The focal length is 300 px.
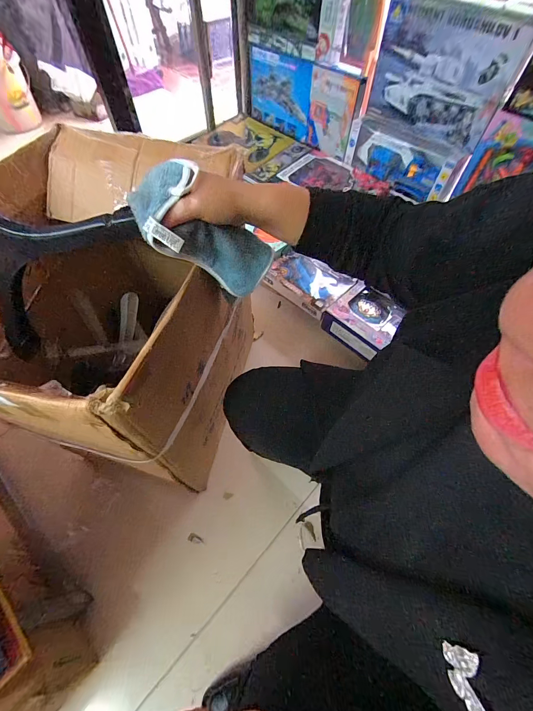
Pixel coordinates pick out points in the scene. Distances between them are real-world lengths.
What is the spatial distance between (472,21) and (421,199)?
0.55m

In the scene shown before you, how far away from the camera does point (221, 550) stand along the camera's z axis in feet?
2.57

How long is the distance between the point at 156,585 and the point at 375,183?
167.9cm

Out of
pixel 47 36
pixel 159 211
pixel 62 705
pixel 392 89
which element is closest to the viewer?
pixel 159 211

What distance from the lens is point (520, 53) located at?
3.241 ft

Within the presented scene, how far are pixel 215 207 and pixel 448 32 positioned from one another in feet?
4.61

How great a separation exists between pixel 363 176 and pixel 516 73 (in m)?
0.56

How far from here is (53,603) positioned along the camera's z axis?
65.1 centimetres

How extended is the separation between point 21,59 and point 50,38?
211mm

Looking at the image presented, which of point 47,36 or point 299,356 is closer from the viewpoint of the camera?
point 299,356

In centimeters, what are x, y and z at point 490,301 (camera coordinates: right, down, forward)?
(30.2, -7.3, 40.9)

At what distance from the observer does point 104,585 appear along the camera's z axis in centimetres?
72.6

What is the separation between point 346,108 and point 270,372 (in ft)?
4.71

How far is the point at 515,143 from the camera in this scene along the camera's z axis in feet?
3.55

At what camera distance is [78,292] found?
2.365 ft

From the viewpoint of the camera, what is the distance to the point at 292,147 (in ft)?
4.99

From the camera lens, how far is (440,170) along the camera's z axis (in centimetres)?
125.5

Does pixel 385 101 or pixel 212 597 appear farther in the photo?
pixel 385 101

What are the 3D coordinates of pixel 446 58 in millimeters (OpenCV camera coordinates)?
(655, -1080, 1103)

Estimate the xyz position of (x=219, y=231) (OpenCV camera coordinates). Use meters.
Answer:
(-0.060, -0.157, 0.386)

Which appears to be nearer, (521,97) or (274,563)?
(274,563)

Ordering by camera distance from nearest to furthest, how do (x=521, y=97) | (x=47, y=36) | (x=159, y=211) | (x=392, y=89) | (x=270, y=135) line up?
(x=159, y=211), (x=521, y=97), (x=392, y=89), (x=270, y=135), (x=47, y=36)

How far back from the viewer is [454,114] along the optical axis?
3.810 ft
